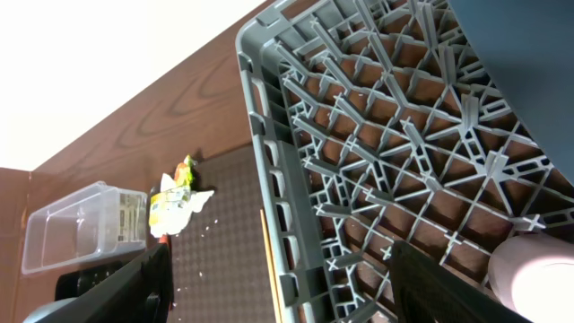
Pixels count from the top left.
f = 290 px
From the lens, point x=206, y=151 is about 532 millimeters away.
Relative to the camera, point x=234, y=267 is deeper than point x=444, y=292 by 376 millimeters.
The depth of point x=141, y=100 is 685 millimeters.
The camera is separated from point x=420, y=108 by 330 millimeters.
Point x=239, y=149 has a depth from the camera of 487 millimeters.
